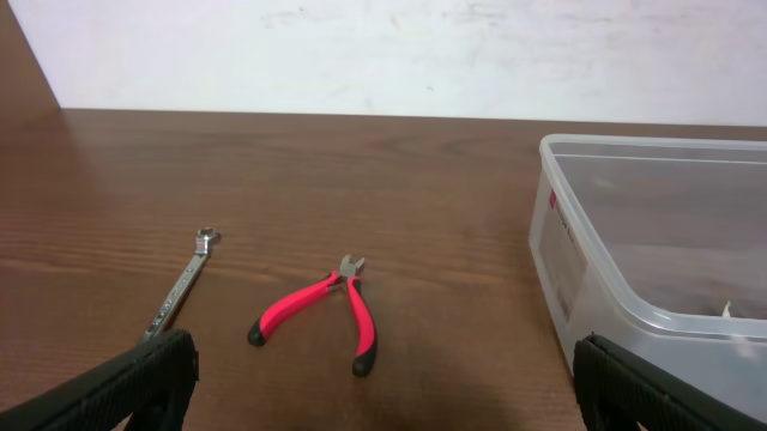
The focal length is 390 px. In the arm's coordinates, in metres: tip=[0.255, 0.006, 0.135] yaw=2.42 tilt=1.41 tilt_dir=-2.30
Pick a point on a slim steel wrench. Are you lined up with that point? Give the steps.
Slim steel wrench: pixel (180, 293)
Going straight down, the gripper lands: below the image
Offset right in the image: about -0.154 m
Offset up in the image: about 0.146 m
Image right, in the arm's axes = (cos(yaw), sin(yaw)) = (cos(2.42), sin(2.42)) = (-0.751, 0.661)
Image up, in the arm's axes = (-sin(yaw), cos(yaw)) = (-0.661, -0.751)
Move = offset right * image right + offset up * image up = -0.154 * (-0.751, 0.661) + 0.146 * (-0.661, -0.751) = (0.019, -0.211) m
Target = tip + move = (0.255, 0.006) + (0.019, -0.211) = (0.274, -0.205) m
Length of the move = sqrt(0.019^2 + (-0.211)^2) = 0.212 m
Lined up (within 0.02 m)? 0.212 >= 0.02, so no
